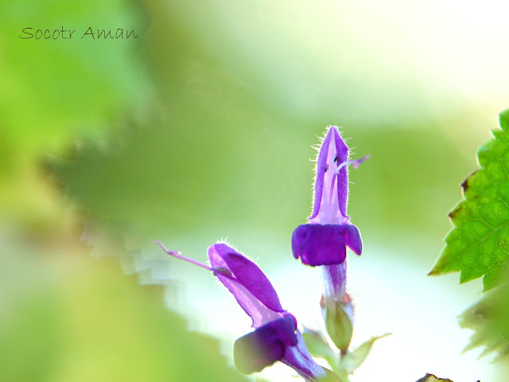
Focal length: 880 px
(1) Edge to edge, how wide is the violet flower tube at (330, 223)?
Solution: 10 millimetres.
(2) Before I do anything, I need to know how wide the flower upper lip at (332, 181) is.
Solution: 5 millimetres.
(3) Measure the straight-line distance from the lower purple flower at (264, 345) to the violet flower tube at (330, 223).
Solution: 24 millimetres.
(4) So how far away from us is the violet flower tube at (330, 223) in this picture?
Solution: 139 millimetres.
